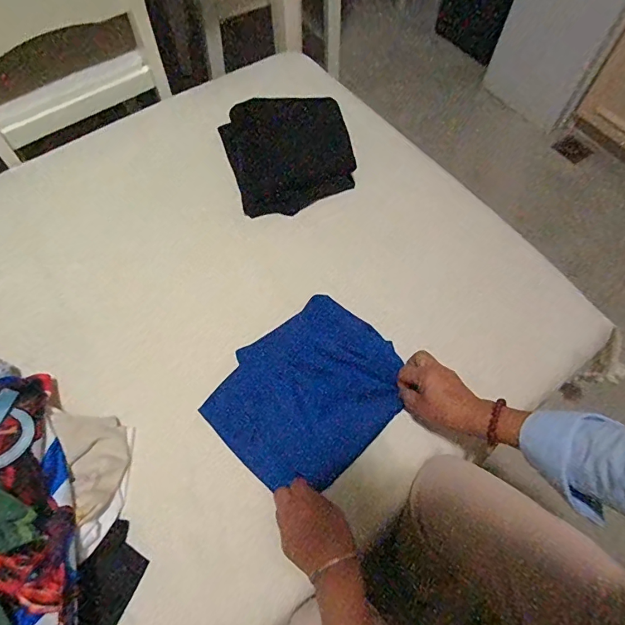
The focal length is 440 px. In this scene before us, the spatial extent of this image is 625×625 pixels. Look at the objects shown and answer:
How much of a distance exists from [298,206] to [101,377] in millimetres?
445

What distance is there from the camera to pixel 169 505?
0.576m

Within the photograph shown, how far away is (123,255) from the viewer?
0.762 metres

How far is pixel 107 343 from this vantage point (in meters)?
0.678

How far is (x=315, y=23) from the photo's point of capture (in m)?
1.214

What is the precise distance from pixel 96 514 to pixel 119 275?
386 mm

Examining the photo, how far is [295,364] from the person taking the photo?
618 millimetres

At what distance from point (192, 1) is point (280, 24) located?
0.230 metres

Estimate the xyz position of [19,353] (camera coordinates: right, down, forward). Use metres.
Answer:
(-0.447, 0.063, 0.657)

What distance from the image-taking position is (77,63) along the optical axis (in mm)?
877

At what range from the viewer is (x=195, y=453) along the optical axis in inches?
24.33

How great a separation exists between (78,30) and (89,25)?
24 mm

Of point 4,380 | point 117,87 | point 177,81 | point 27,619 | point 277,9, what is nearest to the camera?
point 27,619

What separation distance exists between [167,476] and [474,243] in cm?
66.0

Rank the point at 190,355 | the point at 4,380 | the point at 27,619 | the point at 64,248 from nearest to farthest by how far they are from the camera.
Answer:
the point at 27,619, the point at 4,380, the point at 190,355, the point at 64,248

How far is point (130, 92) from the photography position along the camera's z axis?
95.6 cm

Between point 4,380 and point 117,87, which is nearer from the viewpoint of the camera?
point 4,380

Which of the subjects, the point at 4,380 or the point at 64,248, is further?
the point at 64,248

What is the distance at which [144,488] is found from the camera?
57.2 centimetres

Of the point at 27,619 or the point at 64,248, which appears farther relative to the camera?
the point at 64,248

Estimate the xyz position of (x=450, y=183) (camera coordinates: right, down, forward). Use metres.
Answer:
(0.267, -0.250, 0.850)

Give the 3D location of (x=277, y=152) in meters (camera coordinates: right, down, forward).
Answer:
(-0.063, -0.293, 0.801)

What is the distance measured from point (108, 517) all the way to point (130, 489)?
4.2 cm
